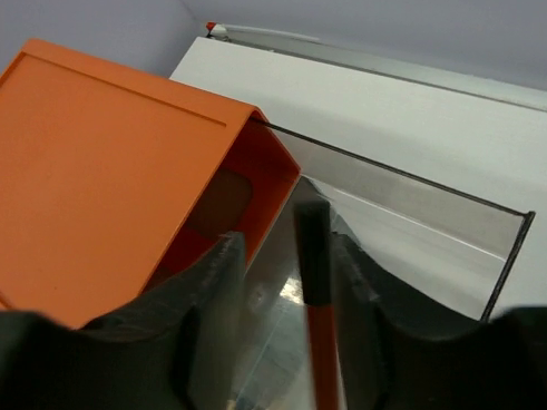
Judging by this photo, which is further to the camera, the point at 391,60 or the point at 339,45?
the point at 339,45

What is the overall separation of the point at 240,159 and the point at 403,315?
0.220 metres

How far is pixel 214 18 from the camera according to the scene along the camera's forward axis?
0.640 m

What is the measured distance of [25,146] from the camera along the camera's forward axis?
0.287 metres

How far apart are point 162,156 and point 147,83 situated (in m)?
0.056

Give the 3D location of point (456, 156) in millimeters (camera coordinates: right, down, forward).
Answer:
(174, -46, 410)

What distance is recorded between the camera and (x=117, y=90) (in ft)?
0.888

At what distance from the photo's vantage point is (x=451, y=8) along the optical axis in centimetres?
38.1

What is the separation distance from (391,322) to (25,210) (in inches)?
9.91

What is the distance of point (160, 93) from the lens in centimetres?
25.0

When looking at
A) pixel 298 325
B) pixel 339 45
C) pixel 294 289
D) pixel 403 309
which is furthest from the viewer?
pixel 339 45

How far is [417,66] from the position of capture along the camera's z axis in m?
0.472

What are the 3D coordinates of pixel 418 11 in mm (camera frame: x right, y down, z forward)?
(140, -186, 408)

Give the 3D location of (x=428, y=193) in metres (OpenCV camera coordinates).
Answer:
(0.145, -0.011, 0.407)

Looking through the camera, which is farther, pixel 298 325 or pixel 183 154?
pixel 298 325

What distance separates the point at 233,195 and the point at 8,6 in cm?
38.2

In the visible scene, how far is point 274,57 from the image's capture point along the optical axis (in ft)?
1.846

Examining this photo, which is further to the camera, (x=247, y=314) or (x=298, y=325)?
(x=298, y=325)

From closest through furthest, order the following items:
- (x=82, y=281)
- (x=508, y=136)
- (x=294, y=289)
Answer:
(x=82, y=281), (x=294, y=289), (x=508, y=136)

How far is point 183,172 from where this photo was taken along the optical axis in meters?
0.221

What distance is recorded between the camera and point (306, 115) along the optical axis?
502 millimetres

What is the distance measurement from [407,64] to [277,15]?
180mm

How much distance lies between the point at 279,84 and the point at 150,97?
311 millimetres
